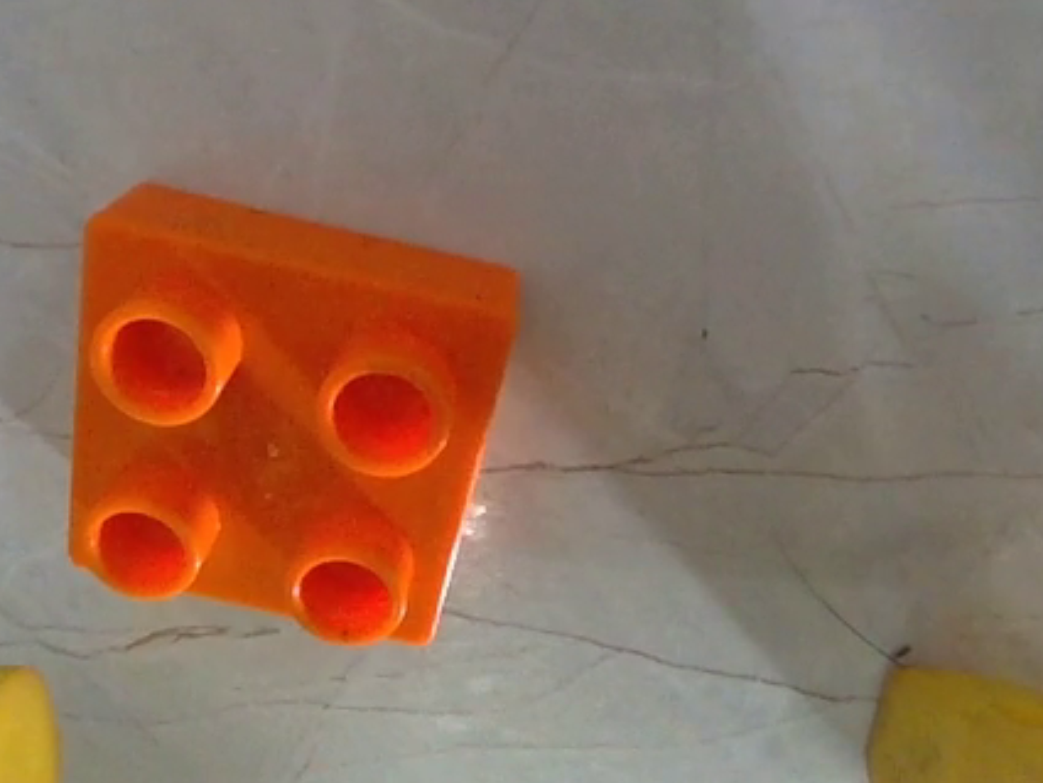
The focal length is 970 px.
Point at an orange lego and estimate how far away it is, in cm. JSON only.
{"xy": [288, 376], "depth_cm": 6.9}
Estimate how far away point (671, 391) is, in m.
0.08
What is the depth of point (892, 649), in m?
0.09
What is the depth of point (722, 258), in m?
0.07
